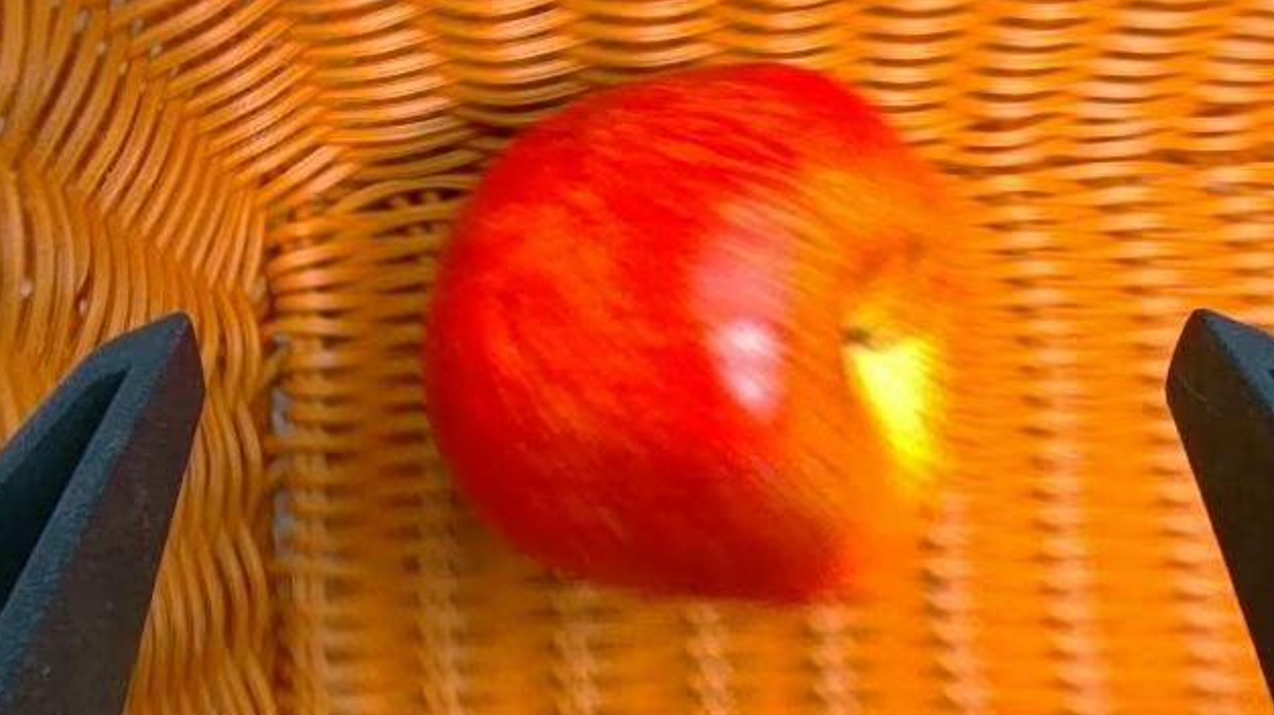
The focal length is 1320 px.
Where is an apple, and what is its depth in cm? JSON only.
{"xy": [687, 336], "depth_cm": 16.7}
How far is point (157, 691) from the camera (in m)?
0.198
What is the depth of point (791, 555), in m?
0.177
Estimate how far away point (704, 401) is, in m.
0.167
